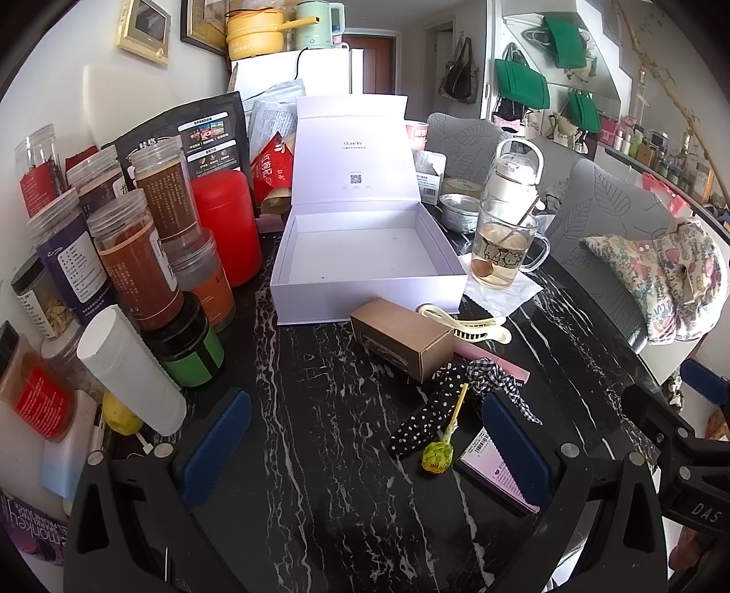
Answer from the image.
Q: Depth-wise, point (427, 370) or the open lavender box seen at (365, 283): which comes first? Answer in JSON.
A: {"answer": "point (427, 370)"}
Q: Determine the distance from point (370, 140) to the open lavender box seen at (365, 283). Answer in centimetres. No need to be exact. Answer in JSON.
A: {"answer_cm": 35}
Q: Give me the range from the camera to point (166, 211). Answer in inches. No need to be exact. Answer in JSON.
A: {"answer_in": 9}
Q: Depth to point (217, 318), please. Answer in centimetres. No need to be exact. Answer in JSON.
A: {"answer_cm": 30}
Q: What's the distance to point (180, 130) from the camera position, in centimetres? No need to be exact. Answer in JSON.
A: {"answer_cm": 29}
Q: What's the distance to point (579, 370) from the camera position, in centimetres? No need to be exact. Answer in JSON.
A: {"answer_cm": 27}
